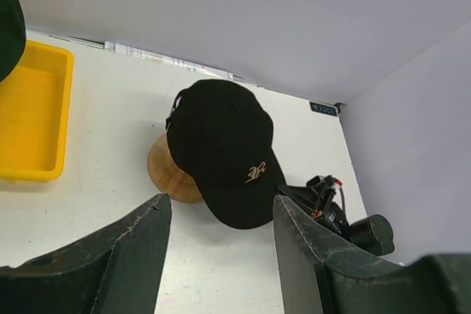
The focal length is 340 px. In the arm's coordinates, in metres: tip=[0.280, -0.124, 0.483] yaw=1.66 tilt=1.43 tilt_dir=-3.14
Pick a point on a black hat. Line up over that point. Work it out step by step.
Black hat: pixel (219, 127)
Going straight down, the gripper lands at: (69, 309)
Offset right in the picture ≈ 0.122 m
Offset up in the picture ≈ 0.236 m
Picture right, in the arm's axes = (cos(yaw), sin(yaw)) = (cos(1.66), sin(1.66)) = (-0.089, 0.996)
Picture up, in the arm's axes = (-sin(yaw), cos(yaw)) = (-0.996, -0.089)
Move = offset right × picture right + offset up × picture up = 0.122 × (-0.089, 0.996) + 0.236 × (-0.996, -0.089) = (-0.246, 0.101) m
Goal = tip + move = (0.280, -0.124) + (-0.246, 0.101) = (0.034, -0.023) m
Distance to move = √((-0.246)² + 0.101²) = 0.266 m
Lined up to begin with (within 0.02 m)? 0.266 ≥ 0.02, so no
